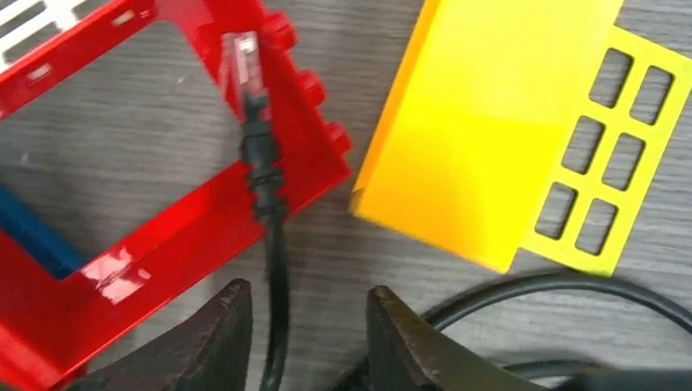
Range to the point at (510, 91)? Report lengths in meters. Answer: ~0.101 m
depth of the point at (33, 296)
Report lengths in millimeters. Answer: ~121 mm
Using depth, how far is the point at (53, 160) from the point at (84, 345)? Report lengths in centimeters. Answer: ~6.6 cm
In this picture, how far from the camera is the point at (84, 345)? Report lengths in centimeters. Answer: ~12.2 cm
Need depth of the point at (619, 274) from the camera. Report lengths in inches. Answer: ~6.5 in
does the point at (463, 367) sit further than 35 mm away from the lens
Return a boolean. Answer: true
